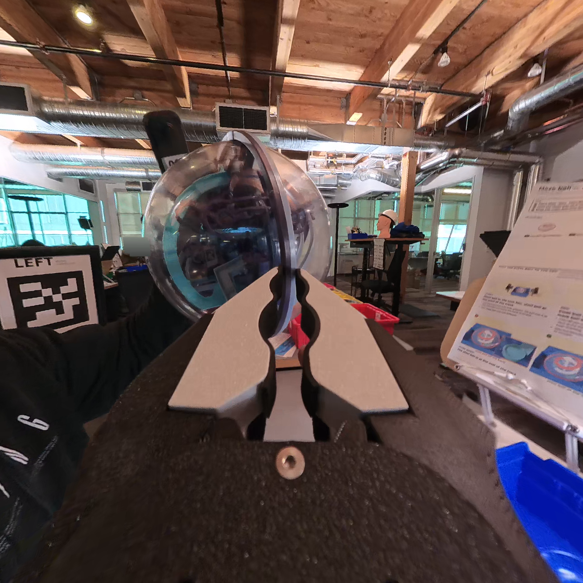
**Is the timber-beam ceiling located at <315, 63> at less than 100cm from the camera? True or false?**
False

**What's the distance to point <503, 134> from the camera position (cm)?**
349.2cm

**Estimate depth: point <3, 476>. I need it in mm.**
257mm

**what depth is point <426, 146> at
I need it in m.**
3.893m

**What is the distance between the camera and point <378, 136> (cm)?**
368.5cm

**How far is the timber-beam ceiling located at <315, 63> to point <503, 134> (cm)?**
282.7cm

